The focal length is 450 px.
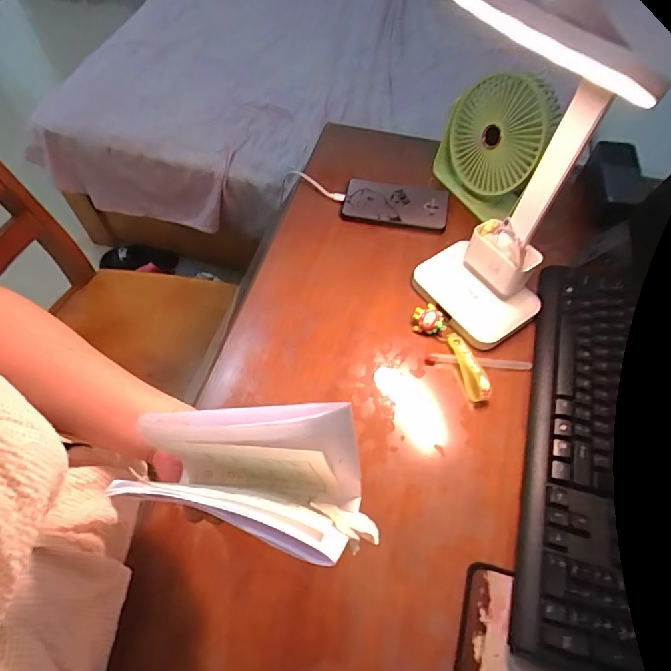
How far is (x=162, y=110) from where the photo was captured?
4.540 feet

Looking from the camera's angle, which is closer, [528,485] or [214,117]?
[528,485]

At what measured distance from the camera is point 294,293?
0.616 meters

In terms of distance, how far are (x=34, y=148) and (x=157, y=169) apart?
17.01 inches

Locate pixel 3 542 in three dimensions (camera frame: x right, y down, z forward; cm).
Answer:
(-15.3, 9.6, 20.4)

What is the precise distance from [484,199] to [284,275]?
30.8cm

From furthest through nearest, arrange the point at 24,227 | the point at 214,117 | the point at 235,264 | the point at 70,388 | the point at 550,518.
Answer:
the point at 235,264 > the point at 214,117 > the point at 24,227 > the point at 550,518 > the point at 70,388

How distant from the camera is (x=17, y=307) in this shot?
341mm

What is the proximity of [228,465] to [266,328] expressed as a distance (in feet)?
0.834

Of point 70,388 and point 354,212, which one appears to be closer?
point 70,388

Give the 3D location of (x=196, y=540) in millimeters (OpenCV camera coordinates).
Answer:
(-141, 208, 454)

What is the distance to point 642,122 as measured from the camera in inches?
24.55

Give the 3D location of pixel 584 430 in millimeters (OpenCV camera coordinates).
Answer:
(259, 99, 478)

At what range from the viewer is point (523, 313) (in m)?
0.559

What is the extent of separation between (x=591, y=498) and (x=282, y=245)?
47.5cm

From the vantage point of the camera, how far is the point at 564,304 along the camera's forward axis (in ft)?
1.857

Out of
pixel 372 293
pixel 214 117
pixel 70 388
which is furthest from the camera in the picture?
pixel 214 117

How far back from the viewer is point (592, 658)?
0.376 meters

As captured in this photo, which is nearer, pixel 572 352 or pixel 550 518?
pixel 550 518

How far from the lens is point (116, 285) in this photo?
3.364 ft

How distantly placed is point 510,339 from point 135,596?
1.605 feet

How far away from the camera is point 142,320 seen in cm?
96.2

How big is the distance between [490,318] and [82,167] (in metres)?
1.357
